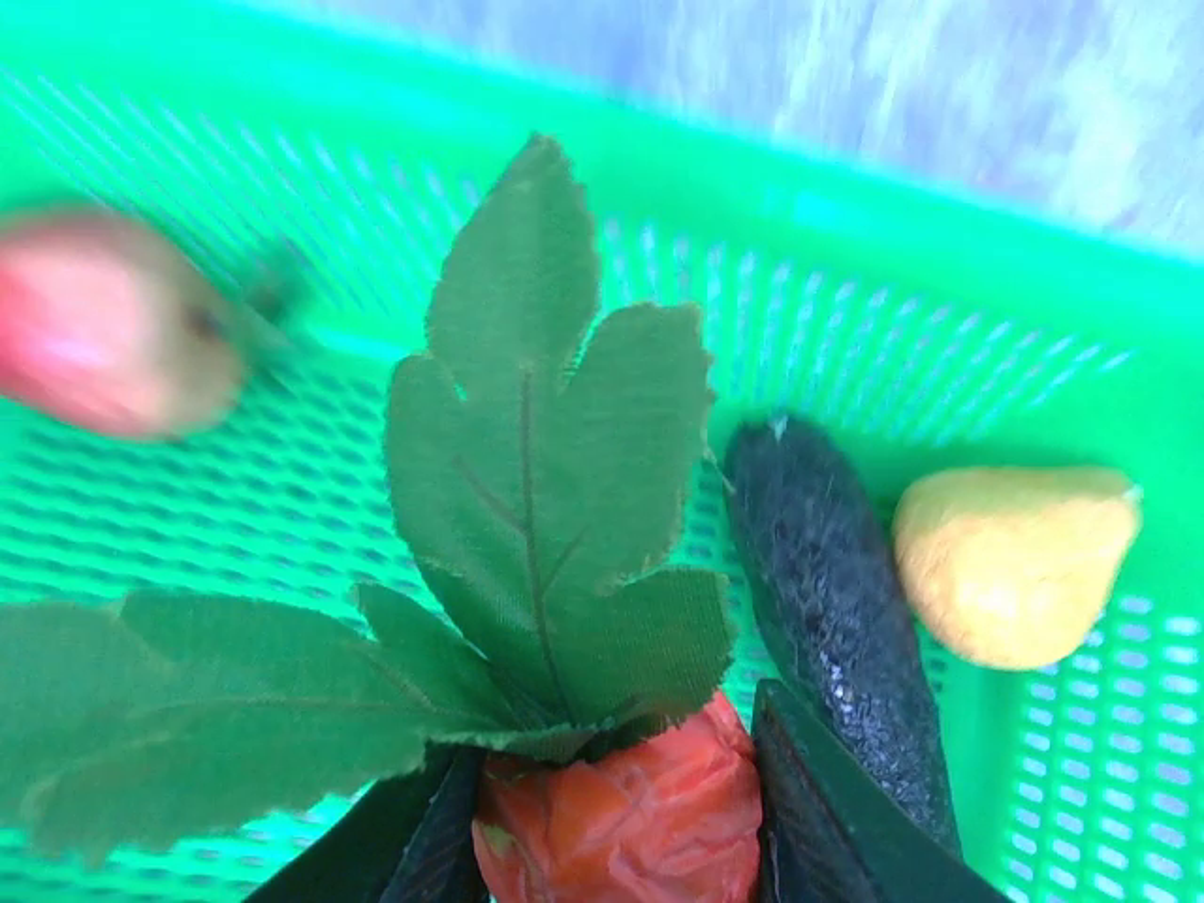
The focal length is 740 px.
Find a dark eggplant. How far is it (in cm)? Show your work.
Position in the image: (830, 602)
Edge pixels: (776, 662), (912, 620)
Size in pixels = √((912 − 776)² + (662 − 620)²) = 142 px
Physical size ≈ 3.8 cm
Distance = focal length × physical size ÷ size in pixels = 740 × 3.8 ÷ 142 = 19.8 cm
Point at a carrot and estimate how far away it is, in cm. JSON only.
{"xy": [653, 823], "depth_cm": 7.6}
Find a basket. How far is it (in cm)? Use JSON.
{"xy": [947, 330], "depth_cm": 16.3}
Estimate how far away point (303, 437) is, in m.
0.209
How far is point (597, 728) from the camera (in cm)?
7.8
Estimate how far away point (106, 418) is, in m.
0.165
